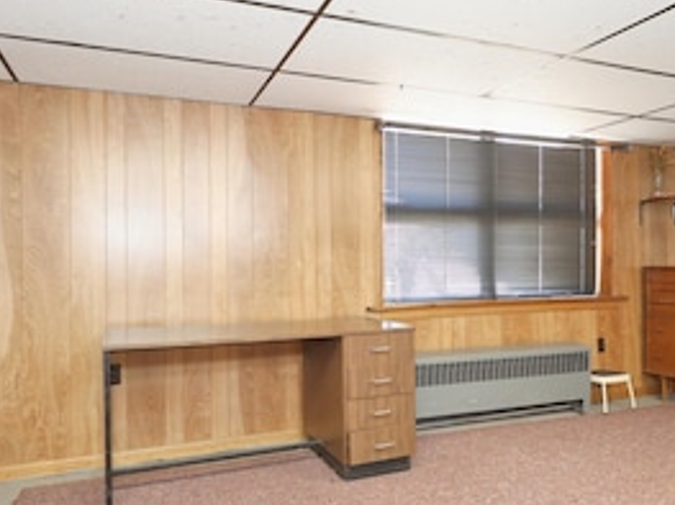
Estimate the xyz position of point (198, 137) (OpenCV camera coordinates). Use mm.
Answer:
(-854, -706, 3427)

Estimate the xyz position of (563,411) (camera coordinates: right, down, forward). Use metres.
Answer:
(1.71, 1.21, 4.23)

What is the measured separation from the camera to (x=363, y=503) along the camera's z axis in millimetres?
2704

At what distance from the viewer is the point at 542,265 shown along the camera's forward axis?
451 centimetres

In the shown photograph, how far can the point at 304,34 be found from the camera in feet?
8.14

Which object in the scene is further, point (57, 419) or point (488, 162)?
point (488, 162)

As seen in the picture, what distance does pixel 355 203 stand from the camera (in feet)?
12.6

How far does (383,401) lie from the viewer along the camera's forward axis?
309cm

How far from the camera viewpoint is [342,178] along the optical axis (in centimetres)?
380

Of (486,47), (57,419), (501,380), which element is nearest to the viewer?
(486,47)

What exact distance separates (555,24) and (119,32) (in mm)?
1867

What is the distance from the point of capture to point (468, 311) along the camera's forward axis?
13.6ft

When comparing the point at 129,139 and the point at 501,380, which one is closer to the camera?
the point at 129,139

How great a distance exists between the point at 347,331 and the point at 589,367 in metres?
2.33

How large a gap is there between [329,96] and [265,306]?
1.37 metres

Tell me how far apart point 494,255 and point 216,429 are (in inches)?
94.7

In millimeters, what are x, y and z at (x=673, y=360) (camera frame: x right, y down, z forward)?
(2653, 856, 4412)

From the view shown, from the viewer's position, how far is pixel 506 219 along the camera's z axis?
172 inches

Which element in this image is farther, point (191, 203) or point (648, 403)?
point (648, 403)

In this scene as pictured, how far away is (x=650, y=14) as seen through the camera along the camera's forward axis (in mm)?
2279

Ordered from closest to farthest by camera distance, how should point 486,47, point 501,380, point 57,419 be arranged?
point 486,47, point 57,419, point 501,380

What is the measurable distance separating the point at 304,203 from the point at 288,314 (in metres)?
0.73

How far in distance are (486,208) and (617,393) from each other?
1949 mm
